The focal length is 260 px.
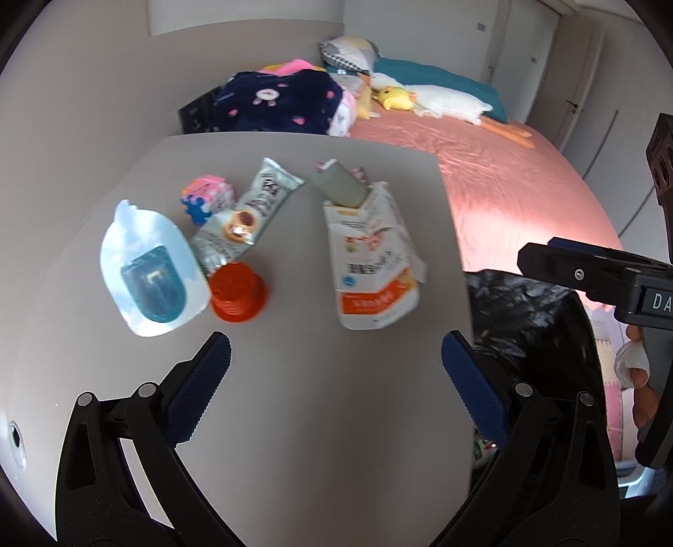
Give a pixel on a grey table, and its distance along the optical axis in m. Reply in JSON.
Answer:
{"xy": [295, 379], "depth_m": 0.165}

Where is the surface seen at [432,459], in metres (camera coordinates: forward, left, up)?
(0.134, -0.065, -0.131)

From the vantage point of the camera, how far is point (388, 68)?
4.404ft

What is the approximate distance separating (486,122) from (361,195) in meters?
1.58

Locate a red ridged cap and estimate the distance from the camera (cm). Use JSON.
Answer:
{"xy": [238, 293], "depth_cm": 16.5}

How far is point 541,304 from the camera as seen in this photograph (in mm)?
351

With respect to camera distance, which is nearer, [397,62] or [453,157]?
[453,157]

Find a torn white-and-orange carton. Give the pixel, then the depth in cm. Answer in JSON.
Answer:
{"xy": [372, 269], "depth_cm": 20.8}

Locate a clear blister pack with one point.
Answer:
[147, 274]

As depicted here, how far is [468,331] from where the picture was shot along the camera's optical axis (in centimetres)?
19.3

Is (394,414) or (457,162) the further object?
(457,162)

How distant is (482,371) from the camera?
0.07 metres

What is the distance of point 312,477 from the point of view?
0.410 ft

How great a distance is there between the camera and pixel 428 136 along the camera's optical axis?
3.353ft

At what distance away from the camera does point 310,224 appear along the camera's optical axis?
0.816 ft

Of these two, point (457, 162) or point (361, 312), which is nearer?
point (361, 312)

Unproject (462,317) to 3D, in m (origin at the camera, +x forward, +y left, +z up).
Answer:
(0.200, -0.107, -0.042)

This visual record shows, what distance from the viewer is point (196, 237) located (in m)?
0.20

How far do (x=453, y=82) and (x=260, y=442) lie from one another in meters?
2.00

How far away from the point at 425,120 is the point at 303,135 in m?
1.10

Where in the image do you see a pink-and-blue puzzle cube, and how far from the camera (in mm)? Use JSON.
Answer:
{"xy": [206, 198], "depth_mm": 211}

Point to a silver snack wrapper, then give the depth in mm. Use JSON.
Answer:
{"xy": [248, 211], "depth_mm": 224}

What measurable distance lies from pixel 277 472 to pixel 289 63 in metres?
0.72
